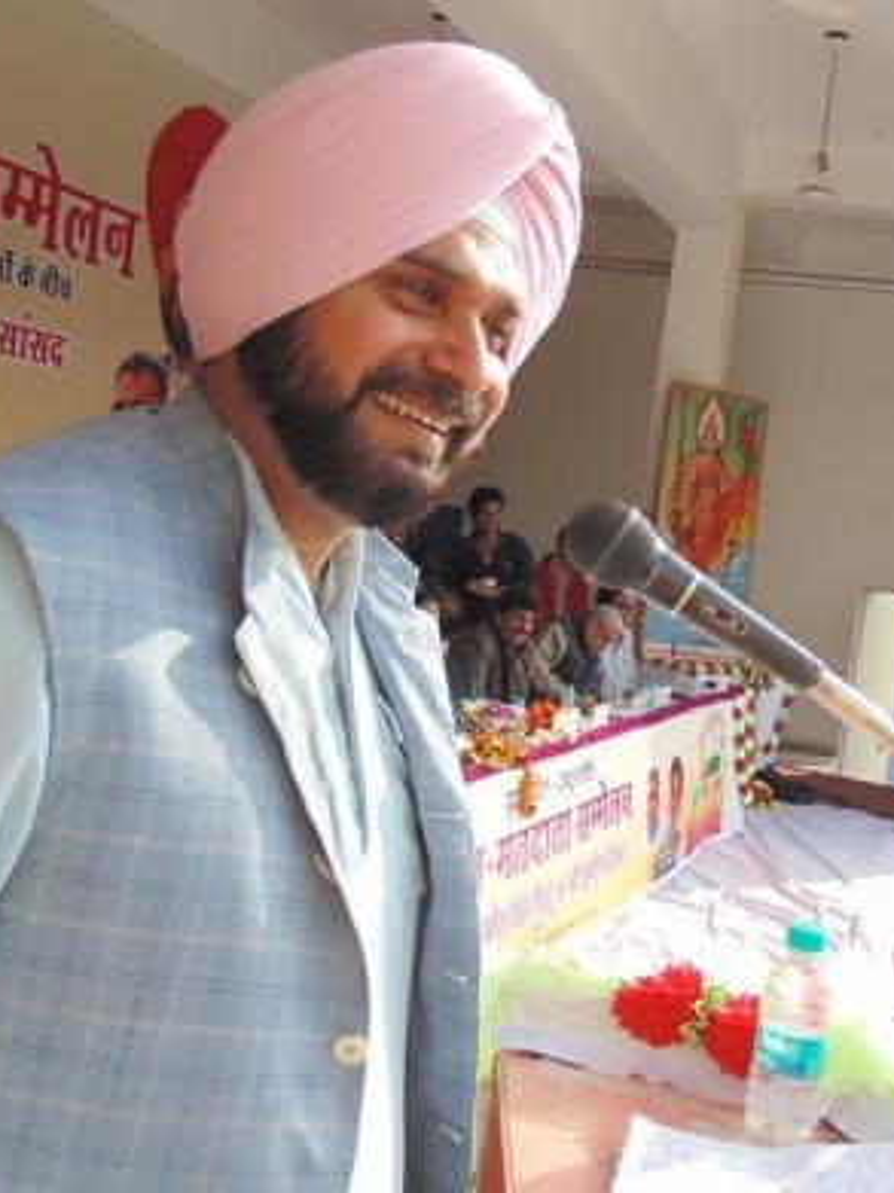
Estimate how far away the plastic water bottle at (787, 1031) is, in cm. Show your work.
Opposite edges: (804, 919), (778, 1143)
Actual span ≈ 23.8 cm
Span in pixels = √((804 - 778)² + (1143 - 919)²) = 226 px
Focal length ≈ 1410 px
Distance from the camera = focal length × actual span / span in pixels = 1410 × 23.8 / 226 = 148.5 cm
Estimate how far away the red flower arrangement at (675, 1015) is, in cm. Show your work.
Opposite edges: (613, 990), (753, 1044)
Actual span ≈ 17.3 cm
Span in pixels = √((753 - 613)² + (1044 - 990)²) = 150 px
Distance from the camera = focal length × actual span / span in pixels = 1410 × 17.3 / 150 = 162.6 cm
